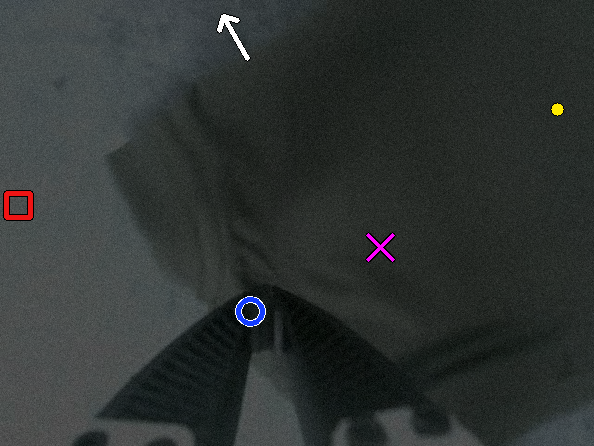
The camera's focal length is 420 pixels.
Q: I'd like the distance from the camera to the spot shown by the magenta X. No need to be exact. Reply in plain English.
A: The distance between the camera and the spot shown by the magenta X comes out to 0.16 meters.
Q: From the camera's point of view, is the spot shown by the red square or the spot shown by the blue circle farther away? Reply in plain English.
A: Of the spot shown by the blue circle and the spot shown by the red square, the one with the larger depth is the spot shown by the red square.
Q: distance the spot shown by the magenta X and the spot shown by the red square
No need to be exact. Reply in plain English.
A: The estimated distance from the spot shown by the red square to the spot shown by the magenta X is 0.15 meters.
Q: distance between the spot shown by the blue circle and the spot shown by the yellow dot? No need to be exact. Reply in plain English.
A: Measured point to point, the spot shown by the blue circle and the spot shown by the yellow dot are 0.13 meters apart.
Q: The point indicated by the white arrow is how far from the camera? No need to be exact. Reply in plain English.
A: The point indicated by the white arrow appears at a camera distance of 0.15 meters.
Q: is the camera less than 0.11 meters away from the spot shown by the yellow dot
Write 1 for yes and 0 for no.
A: 0
